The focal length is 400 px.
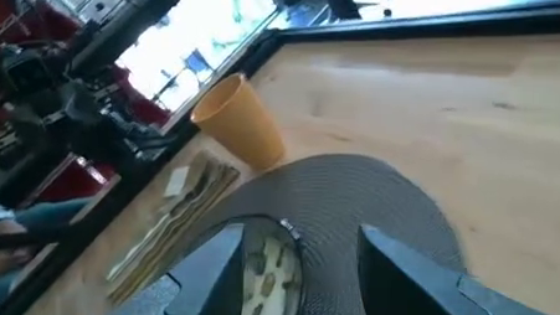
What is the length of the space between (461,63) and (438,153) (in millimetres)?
121

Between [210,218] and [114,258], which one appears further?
[114,258]

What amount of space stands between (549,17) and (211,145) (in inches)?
18.47

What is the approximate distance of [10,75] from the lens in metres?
0.511

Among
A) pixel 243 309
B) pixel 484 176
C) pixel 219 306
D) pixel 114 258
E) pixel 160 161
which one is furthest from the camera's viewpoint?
pixel 160 161

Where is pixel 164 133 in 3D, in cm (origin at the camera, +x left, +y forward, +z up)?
(22.6, 78.3, 4.7)

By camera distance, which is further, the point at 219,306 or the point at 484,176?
the point at 484,176

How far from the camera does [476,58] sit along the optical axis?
403 millimetres

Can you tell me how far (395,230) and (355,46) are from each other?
348 millimetres

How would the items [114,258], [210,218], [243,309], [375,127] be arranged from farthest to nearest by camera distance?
[114,258]
[210,218]
[375,127]
[243,309]

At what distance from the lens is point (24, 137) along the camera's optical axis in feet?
1.587

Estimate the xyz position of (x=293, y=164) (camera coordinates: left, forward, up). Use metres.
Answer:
(-0.015, 0.465, -0.008)

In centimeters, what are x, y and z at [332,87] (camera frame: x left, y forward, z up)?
(-6.9, 54.4, 9.3)

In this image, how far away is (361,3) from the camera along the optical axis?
2.711m

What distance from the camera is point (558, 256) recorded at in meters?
0.234

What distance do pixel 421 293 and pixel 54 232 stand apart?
2.534 ft

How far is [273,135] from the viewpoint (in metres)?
0.491

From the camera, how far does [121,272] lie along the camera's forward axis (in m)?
0.524

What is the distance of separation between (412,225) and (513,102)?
0.136 metres

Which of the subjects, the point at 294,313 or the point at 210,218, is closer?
the point at 294,313

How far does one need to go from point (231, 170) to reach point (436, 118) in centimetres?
27.3

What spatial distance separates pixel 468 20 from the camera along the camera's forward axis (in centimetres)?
43.0

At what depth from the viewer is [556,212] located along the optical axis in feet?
0.829
